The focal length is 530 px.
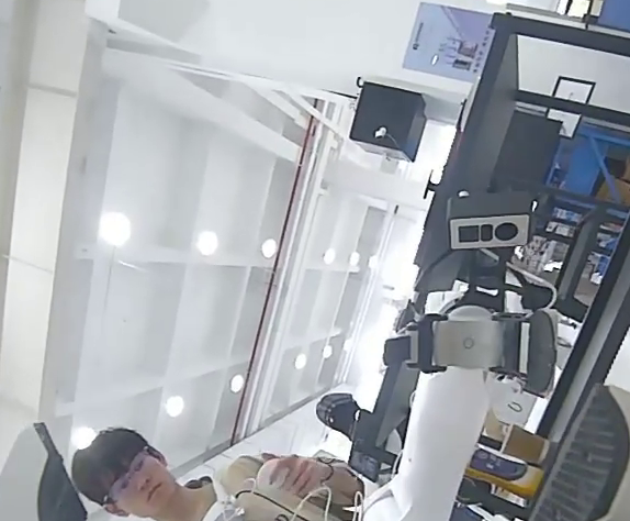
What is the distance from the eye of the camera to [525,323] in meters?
0.393

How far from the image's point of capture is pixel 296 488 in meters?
1.075

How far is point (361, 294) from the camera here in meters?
6.747

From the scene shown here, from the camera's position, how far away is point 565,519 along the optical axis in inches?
3.25

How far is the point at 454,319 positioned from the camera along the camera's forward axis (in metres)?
0.421

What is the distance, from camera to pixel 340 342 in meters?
6.769

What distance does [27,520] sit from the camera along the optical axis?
0.086m

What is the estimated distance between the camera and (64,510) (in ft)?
0.313
